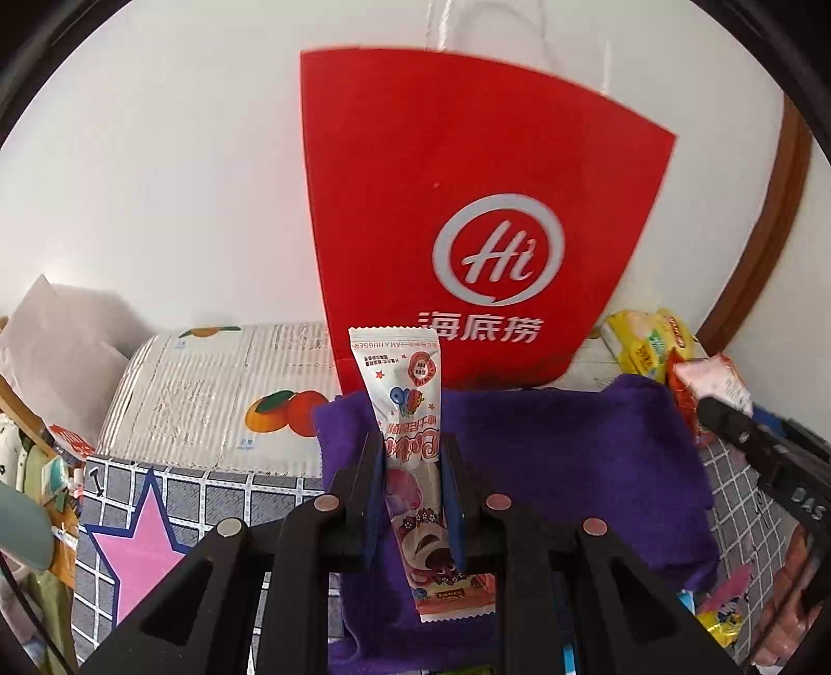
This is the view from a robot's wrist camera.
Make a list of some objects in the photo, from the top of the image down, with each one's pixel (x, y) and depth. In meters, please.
- red paper bag: [499, 208], 0.160 m
- yellow snack bag: [641, 342], 0.312 m
- red and white snack packet: [400, 368], 0.119 m
- white cardboard box: [235, 399], 0.282 m
- purple cloth: [623, 455], 0.258 m

